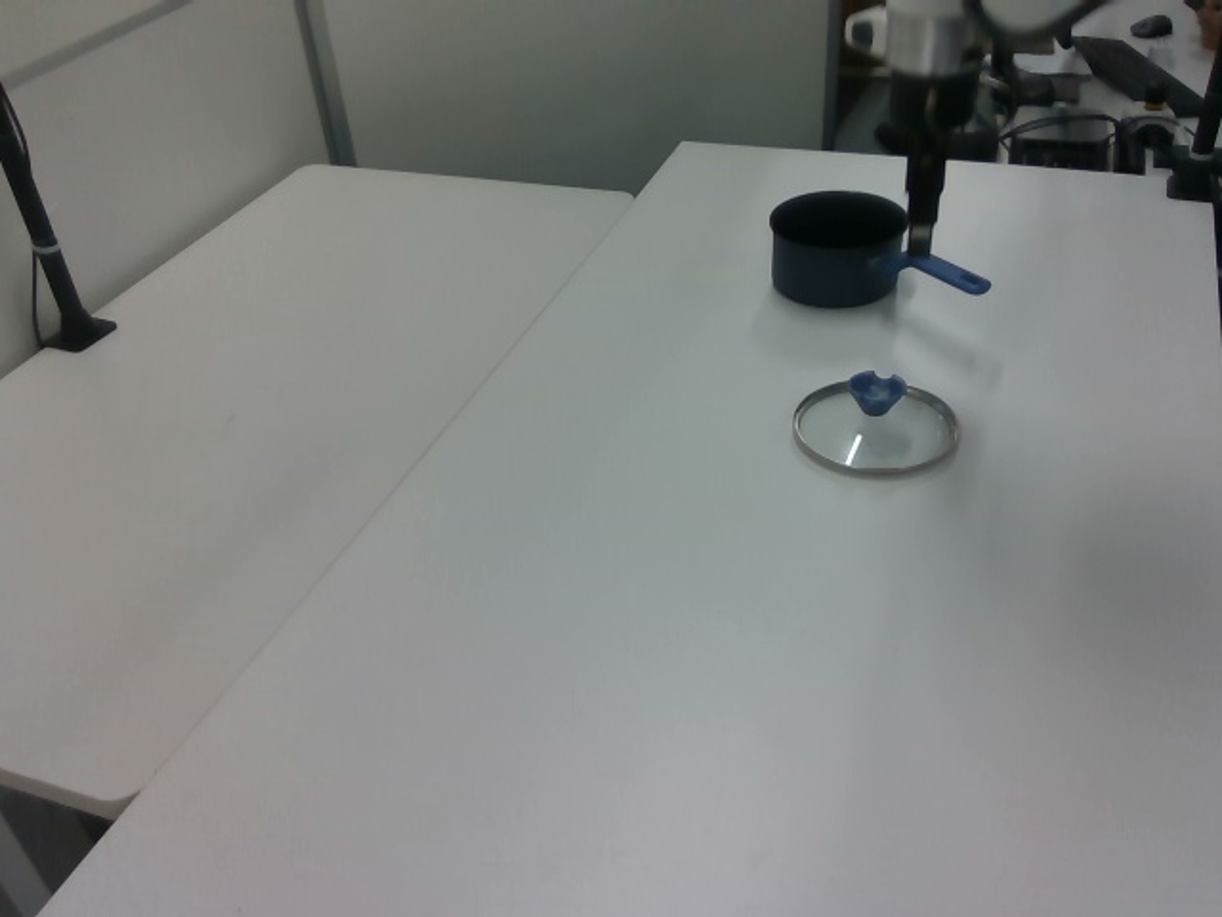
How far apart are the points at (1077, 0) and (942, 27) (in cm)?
14.6
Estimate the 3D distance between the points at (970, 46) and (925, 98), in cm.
5.5
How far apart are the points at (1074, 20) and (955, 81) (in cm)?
16.7
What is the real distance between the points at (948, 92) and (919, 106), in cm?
2.6
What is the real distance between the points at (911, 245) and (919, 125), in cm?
11.3
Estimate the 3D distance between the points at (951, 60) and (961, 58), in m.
0.009
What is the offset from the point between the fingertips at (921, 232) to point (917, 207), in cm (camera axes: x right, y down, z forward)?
0.4, -3.1, 3.1
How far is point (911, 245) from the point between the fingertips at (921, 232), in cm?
5.1
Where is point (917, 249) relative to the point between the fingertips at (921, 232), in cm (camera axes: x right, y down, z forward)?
-1.6, 2.5, -4.7
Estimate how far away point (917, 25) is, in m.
0.974
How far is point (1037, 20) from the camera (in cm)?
85.2
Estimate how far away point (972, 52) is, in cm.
98.6
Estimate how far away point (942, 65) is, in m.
0.989
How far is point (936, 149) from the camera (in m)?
1.040
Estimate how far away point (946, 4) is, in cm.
95.9
